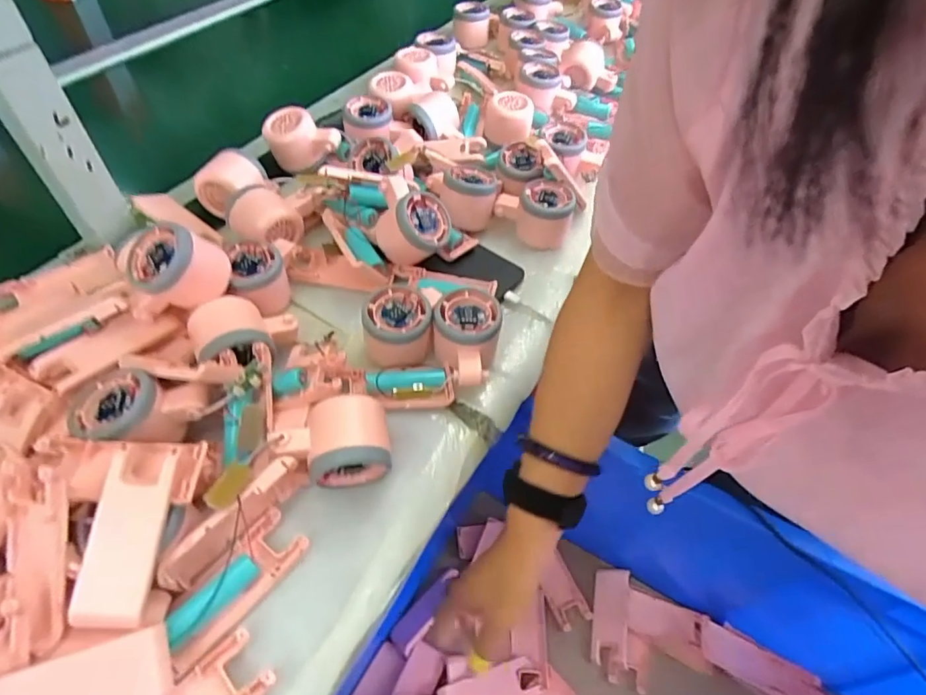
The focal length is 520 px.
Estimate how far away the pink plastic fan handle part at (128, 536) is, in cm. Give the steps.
Edges: (162, 445), (101, 629)
True size ≈ 12.0 cm
Size in pixels = sqrt((162 - 101)^2 + (629 - 445)^2) = 194 px
Depth = focal length * true size / size in pixels = 520 * 12.0 / 194 = 32.2 cm
